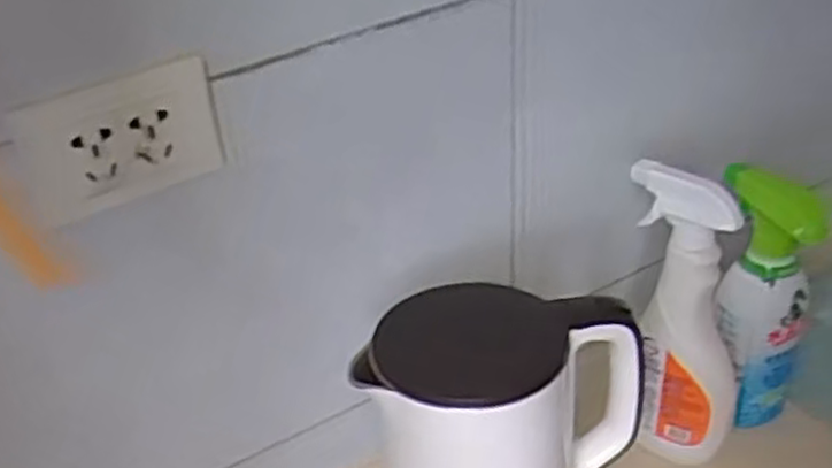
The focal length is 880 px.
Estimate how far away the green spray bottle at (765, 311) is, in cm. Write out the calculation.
Opposite edges: (778, 172), (761, 425)
Physical size ~ 22.5 cm
Apparent size = sqrt((778 - 761)**2 + (425 - 172)**2) = 254 px
Distance from the camera = focal length * physical size / apparent size = 880 * 22.5 / 254 = 78.0 cm
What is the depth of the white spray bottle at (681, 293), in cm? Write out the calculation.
Opposite edges: (685, 170), (695, 464)
Physical size ~ 24.6 cm
Apparent size = sqrt((695 - 685)**2 + (464 - 170)**2) = 294 px
Distance from the camera = focal length * physical size / apparent size = 880 * 24.6 / 294 = 73.6 cm
